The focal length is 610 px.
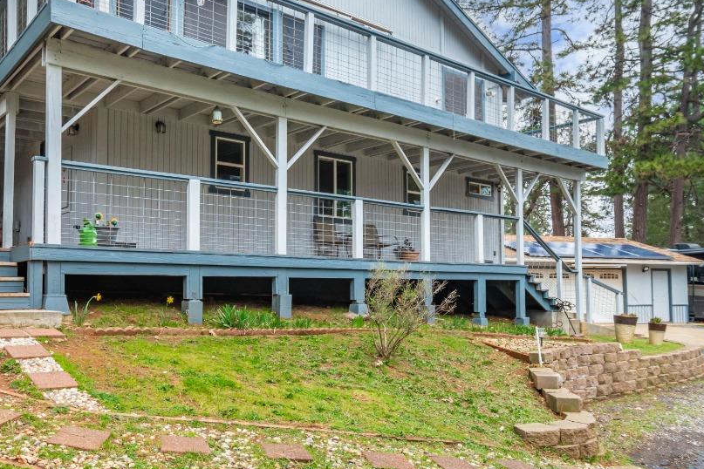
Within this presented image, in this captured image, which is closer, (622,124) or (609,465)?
(609,465)

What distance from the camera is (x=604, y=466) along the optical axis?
723cm

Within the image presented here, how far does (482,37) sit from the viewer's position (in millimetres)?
15950

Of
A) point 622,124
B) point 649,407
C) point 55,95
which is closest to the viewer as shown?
point 55,95

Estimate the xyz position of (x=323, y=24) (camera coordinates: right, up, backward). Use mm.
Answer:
(-599, 4265, -11955)

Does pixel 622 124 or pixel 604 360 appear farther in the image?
pixel 622 124

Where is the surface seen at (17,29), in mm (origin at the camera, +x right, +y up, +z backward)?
(-4954, 3026, -8201)

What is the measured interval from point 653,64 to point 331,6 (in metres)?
16.7

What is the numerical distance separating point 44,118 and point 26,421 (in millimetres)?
7897

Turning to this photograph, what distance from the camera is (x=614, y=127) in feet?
82.2

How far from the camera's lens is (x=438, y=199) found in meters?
16.0

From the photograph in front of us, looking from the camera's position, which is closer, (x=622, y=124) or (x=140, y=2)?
(x=140, y=2)

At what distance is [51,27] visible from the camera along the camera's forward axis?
677 cm

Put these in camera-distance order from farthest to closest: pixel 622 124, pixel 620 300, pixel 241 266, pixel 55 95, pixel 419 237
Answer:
pixel 622 124
pixel 620 300
pixel 419 237
pixel 241 266
pixel 55 95

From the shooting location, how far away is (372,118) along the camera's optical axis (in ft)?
37.6

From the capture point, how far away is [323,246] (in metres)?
12.1

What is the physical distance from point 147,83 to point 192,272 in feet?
8.98

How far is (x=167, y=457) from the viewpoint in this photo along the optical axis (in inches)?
169

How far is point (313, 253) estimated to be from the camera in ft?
39.4

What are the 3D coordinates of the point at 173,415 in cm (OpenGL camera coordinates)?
(-150, -147, -510)

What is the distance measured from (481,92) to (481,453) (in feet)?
38.0

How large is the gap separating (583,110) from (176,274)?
11.6 metres

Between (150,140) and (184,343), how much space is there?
4.56 meters
